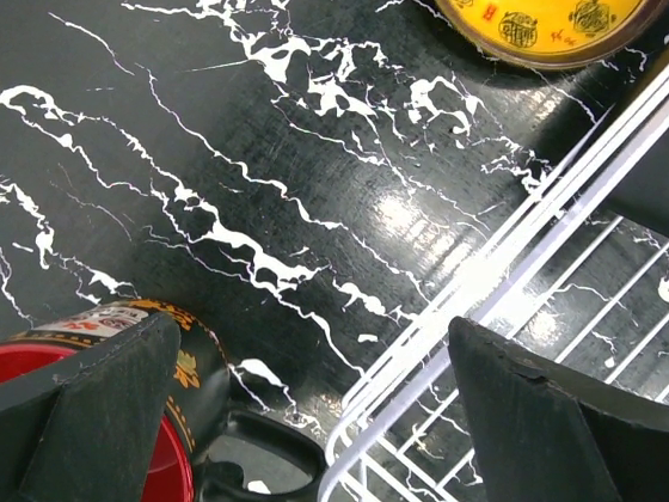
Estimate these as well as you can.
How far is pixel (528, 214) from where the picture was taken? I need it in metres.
0.274 m, roughly.
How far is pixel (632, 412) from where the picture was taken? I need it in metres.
0.075 m, roughly.
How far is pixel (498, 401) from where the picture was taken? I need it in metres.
0.112 m, roughly.
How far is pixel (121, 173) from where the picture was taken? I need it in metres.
0.254 m, roughly.
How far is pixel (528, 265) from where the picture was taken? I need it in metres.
0.160 m, roughly.
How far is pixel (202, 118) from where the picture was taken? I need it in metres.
0.257 m, roughly.
